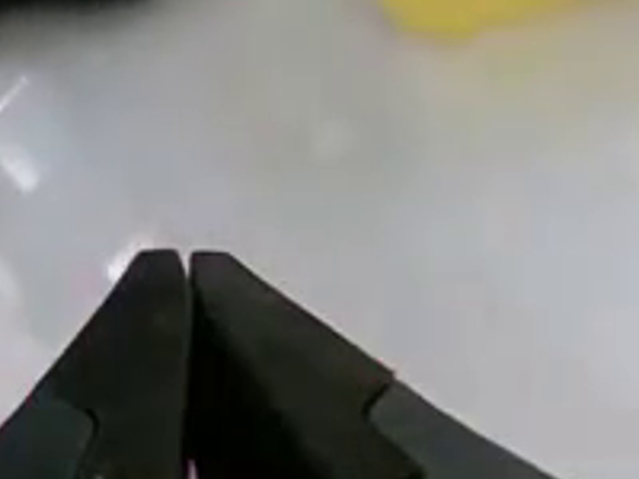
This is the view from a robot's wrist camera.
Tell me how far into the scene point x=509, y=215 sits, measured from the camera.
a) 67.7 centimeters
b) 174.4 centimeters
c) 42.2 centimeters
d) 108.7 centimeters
c
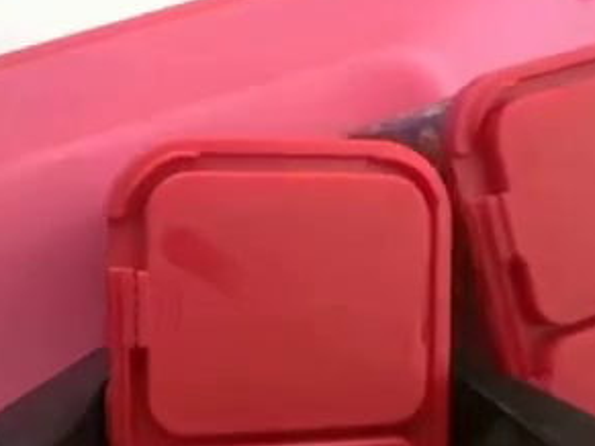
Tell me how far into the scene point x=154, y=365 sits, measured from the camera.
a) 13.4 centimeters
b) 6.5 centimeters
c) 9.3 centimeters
c
